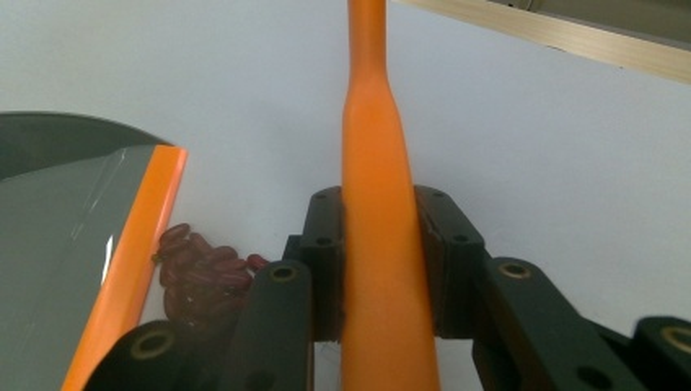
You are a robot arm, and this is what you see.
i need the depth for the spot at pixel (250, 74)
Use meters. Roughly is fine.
Somewhere near 0.26 m.
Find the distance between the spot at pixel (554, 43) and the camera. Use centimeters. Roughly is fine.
33 cm or so.
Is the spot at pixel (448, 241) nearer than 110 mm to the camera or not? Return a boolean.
true
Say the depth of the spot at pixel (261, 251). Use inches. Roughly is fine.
Roughly 7 in.
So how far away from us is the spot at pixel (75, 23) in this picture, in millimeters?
296 mm, roughly.
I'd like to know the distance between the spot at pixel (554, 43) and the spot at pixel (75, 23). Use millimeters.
It comes to 423 mm.
